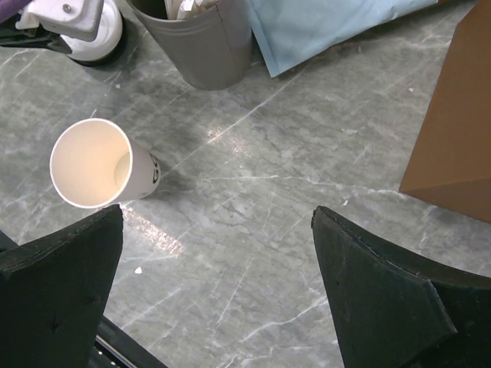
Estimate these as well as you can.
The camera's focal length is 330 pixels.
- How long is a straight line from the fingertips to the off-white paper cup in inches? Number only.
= 11.1
